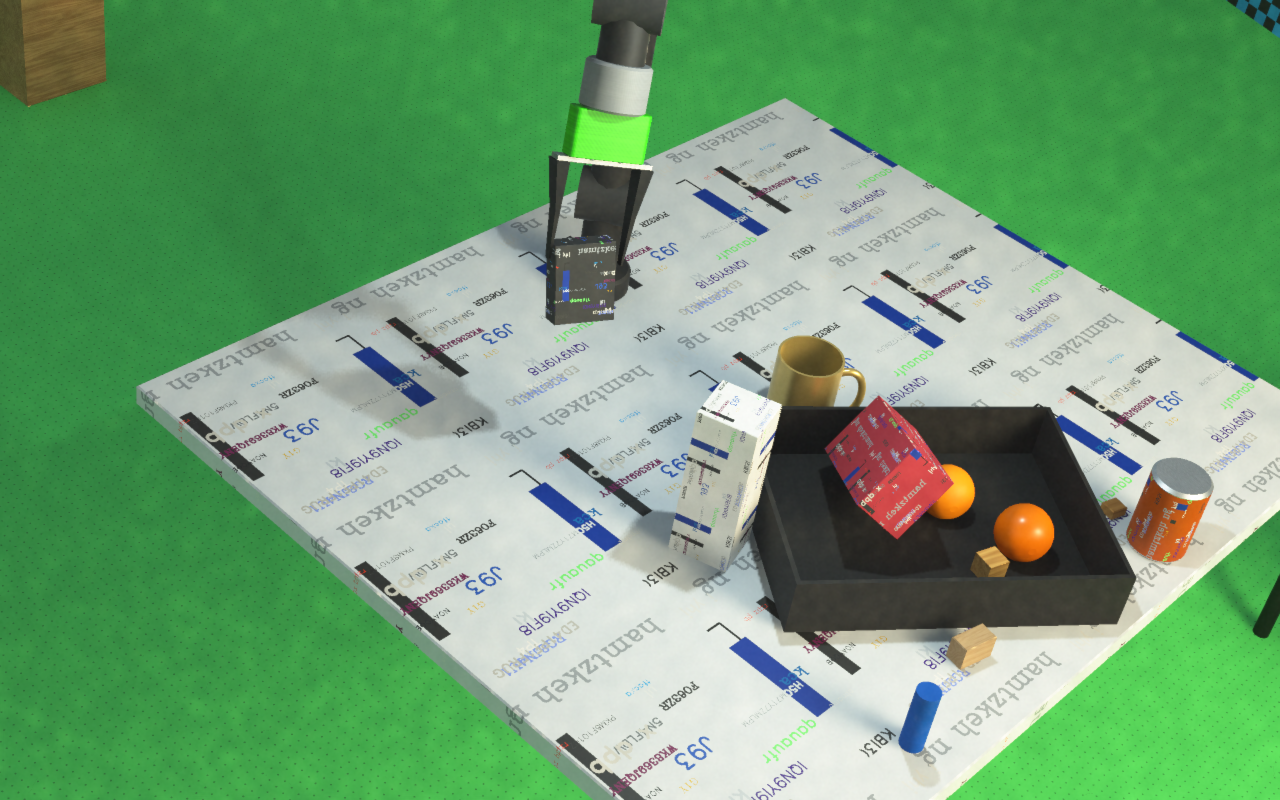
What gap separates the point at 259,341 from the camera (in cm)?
241.3

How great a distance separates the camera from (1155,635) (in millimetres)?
3233

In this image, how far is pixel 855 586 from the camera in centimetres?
212.3

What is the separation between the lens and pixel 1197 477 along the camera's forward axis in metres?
2.294

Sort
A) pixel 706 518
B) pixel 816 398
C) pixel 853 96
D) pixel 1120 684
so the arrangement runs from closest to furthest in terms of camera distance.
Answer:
pixel 706 518, pixel 816 398, pixel 1120 684, pixel 853 96

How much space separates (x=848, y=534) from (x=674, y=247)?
590 mm

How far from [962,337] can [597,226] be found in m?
0.525

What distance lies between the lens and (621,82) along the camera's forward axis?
2.087m

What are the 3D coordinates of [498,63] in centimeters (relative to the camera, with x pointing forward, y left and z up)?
(437.4, 31.8, 75.6)

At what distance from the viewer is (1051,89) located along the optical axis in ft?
15.279

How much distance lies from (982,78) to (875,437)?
8.460ft

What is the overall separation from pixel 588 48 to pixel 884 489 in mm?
2502

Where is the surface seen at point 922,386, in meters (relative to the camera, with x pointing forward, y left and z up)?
(2.538, -0.368, 0.018)

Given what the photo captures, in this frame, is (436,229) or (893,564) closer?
(893,564)

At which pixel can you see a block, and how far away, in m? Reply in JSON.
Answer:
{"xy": [1113, 508], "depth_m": 2.379}

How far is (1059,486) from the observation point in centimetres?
237.8

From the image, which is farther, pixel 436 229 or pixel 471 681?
pixel 436 229

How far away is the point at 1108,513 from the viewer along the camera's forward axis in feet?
7.816
